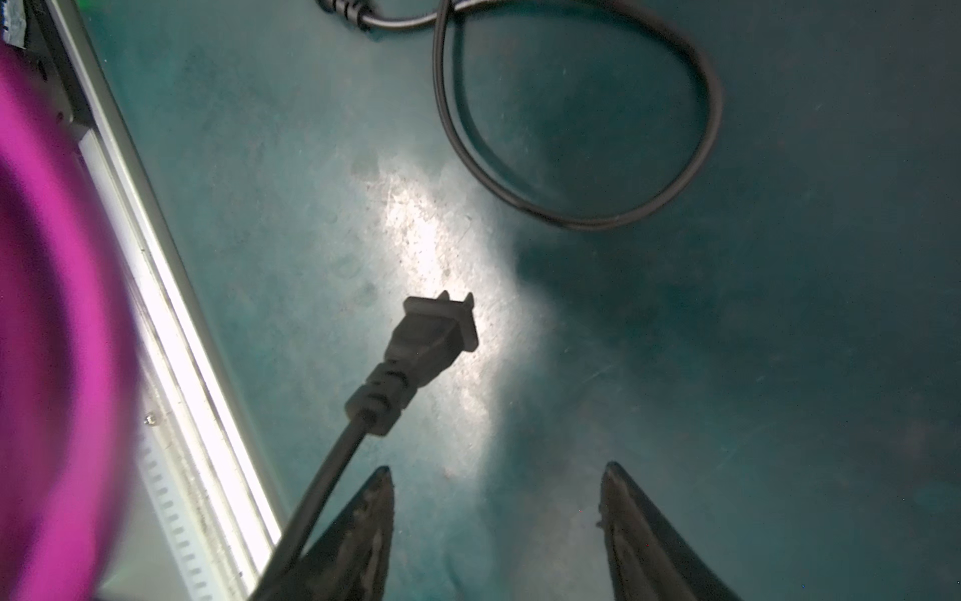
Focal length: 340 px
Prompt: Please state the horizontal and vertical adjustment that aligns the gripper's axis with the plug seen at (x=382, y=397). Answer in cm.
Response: left 2.9 cm and up 2.5 cm

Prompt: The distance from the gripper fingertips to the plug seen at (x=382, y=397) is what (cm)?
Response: around 3.9 cm

